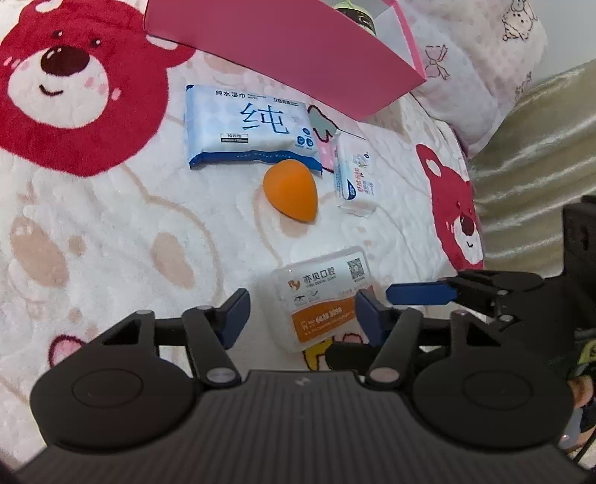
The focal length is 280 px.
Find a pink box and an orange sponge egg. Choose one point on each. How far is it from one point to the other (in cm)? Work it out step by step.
Pink box: at (282, 48), depth ≈ 22.5 cm
Orange sponge egg: at (291, 189), depth ≈ 21.2 cm
Offset across the image ≈ 14.3 cm
Depth offset = 22.5 − 21.2 = 1.3 cm
Straight-line distance = √(offset across the image² + depth offset²) = √(14.3² + 1.3²) = 14.4 cm
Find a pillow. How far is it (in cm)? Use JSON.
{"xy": [480, 63], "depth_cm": 37.5}
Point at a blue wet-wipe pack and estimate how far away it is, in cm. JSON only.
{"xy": [251, 127], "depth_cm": 20.9}
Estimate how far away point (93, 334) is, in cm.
12.4
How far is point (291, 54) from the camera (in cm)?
23.2
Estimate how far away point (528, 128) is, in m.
0.61
